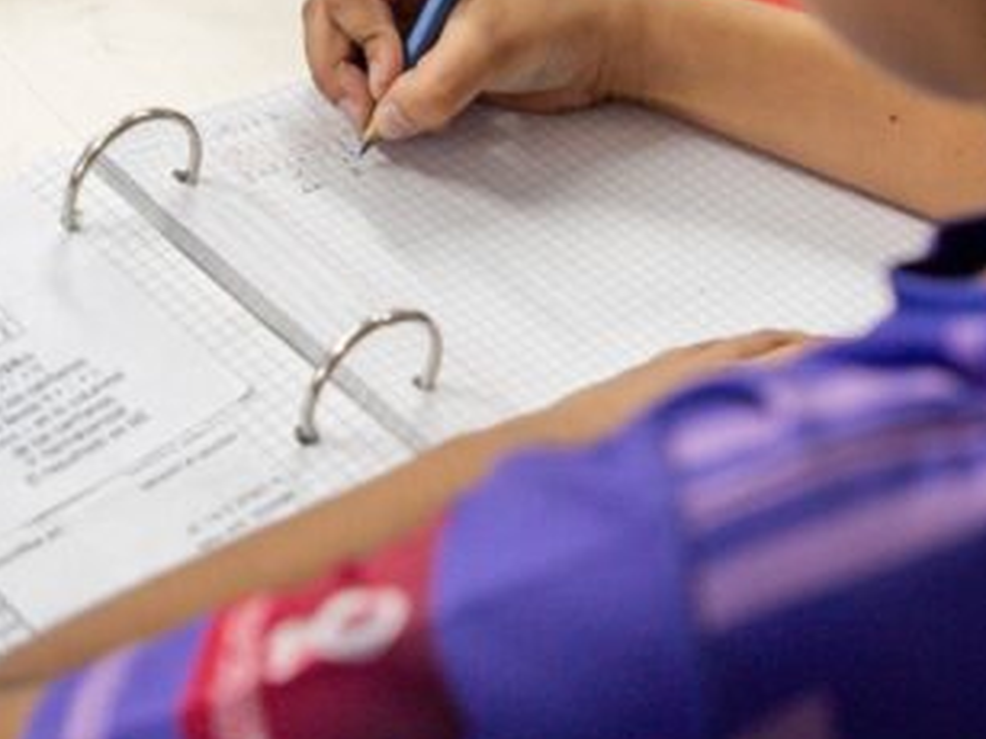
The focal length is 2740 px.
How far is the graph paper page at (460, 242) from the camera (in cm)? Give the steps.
Edges: (112, 191), (925, 232)
Physical span ≈ 29.2 cm
Apparent span = √((925 − 112)² + (232 − 191)²) = 814 px
Distance from the camera = focal length × physical span / apparent span = 2740 × 29.2 / 814 = 98.3 cm
